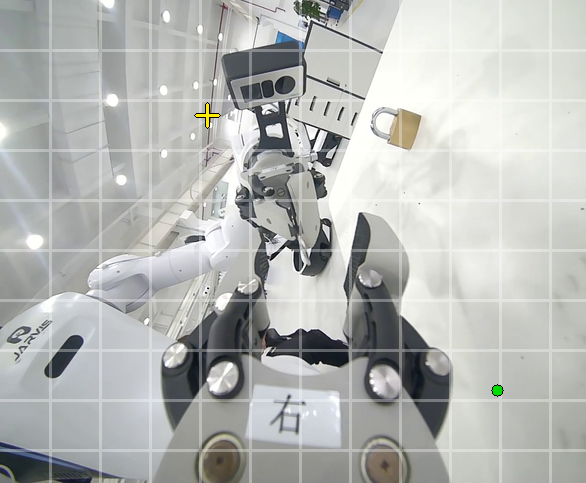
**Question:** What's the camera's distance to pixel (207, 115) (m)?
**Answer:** 5.646

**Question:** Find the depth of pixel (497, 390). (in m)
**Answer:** 0.122

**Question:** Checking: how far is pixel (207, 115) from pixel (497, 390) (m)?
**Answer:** 6.867

